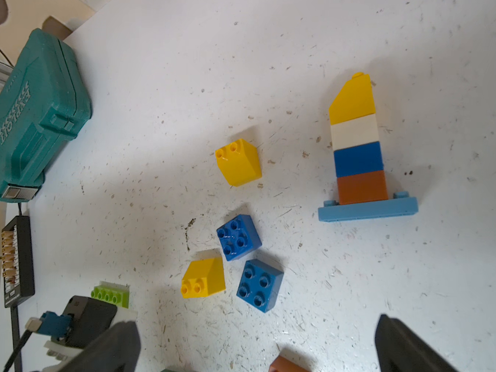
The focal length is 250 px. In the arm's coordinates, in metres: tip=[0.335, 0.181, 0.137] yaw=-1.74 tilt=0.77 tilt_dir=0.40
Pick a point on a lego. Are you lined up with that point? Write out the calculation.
Lego: at (238, 157)
Spot straight below the gripper: (327, 285)
Offset right in the picture ≈ -0.069 m
Offset up in the picture ≈ 0.106 m
Picture right, in the arm's axes = (cos(yaw), sin(yaw)) = (cos(-1.74), sin(-1.74)) = (-0.168, -0.986)
Picture up, in the arm's axes = (-sin(yaw), cos(yaw)) = (0.986, -0.168)
Move = offset right · picture right + offset up · picture up = -0.069 · (-0.168, -0.986) + 0.106 · (0.986, -0.168) = (0.116, 0.050) m
Target = tip + move = (0.335, 0.181) + (0.116, 0.050) = (0.451, 0.231) m
Distance to move = √(0.116² + 0.050²) = 0.126 m
Lined up (within 0.02 m)? 0.126 ≥ 0.02, so no
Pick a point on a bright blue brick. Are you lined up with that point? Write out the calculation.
Bright blue brick: at (358, 159)
Spot straight below the gripper: (327, 285)
Offset right in the picture ≈ 0.034 m
Offset up in the picture ≈ 0.089 m
Picture right, in the arm's axes = (cos(yaw), sin(yaw)) = (cos(-1.74), sin(-1.74)) = (-0.168, -0.986)
Picture up, in the arm's axes = (-sin(yaw), cos(yaw)) = (0.986, -0.168)
Move = offset right · picture right + offset up · picture up = 0.034 · (-0.168, -0.986) + 0.089 · (0.986, -0.168) = (0.082, -0.048) m
Target = tip + move = (0.335, 0.181) + (0.082, -0.048) = (0.417, 0.133) m
Distance to move = √(0.082² + (-0.048)²) = 0.095 m
Lined up (within 0.02 m)? 0.095 ≥ 0.02, so no
